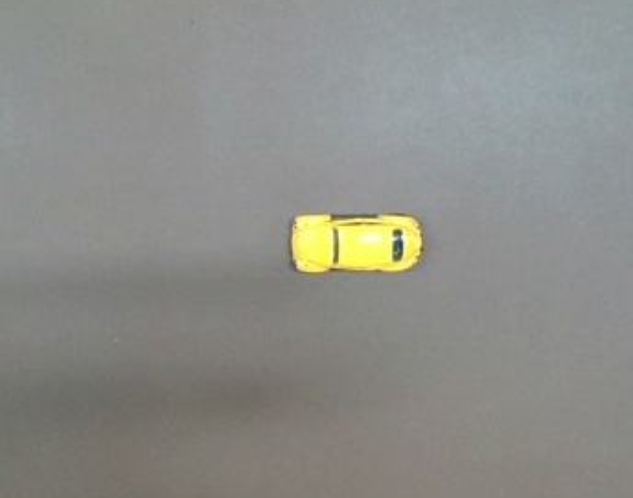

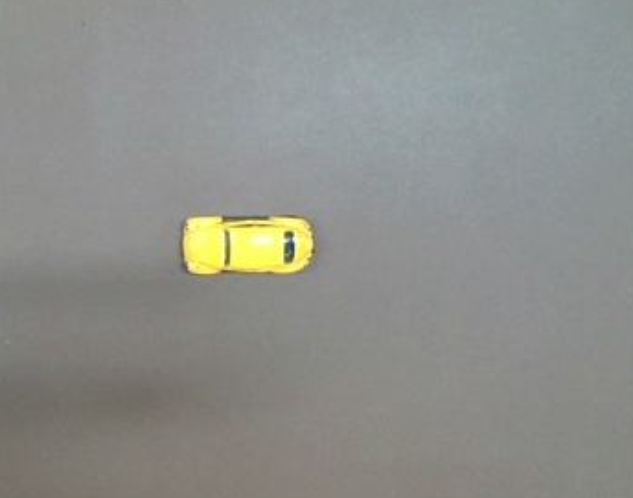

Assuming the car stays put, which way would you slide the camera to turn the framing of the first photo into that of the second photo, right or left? right
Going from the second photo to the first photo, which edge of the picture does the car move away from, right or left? left
